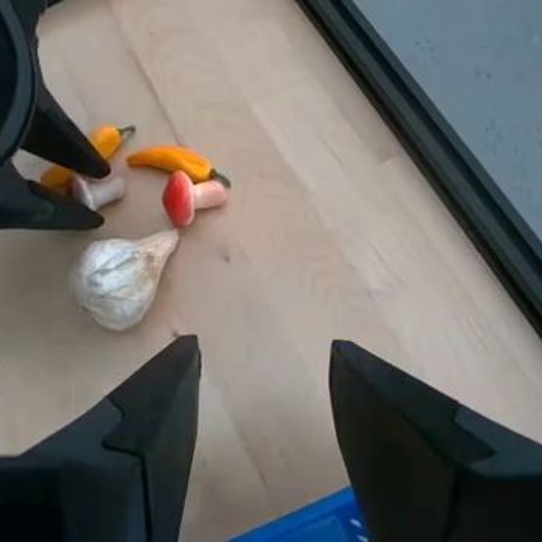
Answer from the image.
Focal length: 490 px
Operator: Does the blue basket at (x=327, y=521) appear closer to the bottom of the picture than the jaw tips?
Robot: Yep.
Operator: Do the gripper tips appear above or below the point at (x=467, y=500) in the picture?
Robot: The gripper tips appear above the point at (x=467, y=500) in the picture.
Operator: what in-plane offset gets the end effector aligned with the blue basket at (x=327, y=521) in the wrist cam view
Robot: I'd say 0.029 m right and 0.100 m down.
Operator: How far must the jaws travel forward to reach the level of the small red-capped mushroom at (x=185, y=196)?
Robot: 0.164 m ahead.
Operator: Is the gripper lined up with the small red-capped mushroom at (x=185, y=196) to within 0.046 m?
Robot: Yep.
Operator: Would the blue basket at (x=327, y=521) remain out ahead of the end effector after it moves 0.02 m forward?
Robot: Yep.
